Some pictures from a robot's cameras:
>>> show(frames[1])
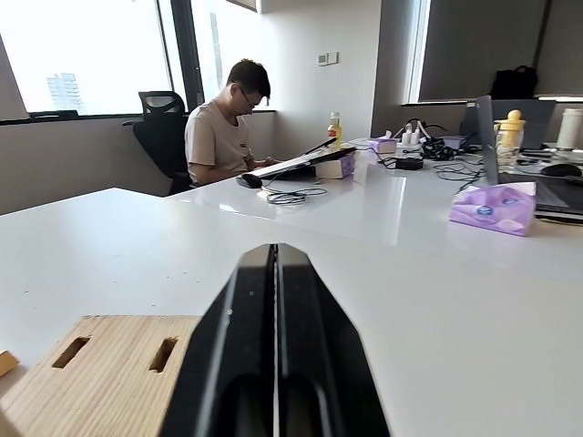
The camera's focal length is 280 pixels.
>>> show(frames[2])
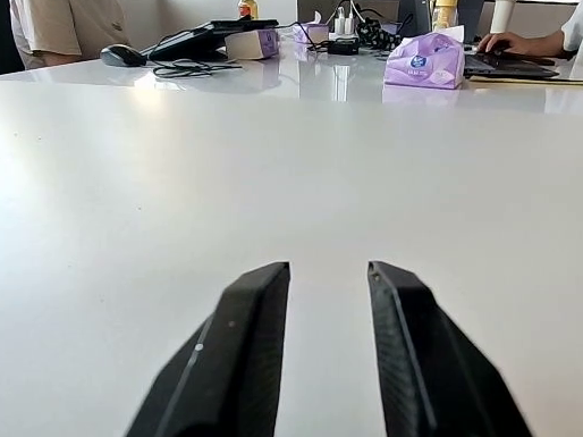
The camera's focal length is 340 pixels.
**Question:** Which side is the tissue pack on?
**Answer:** right

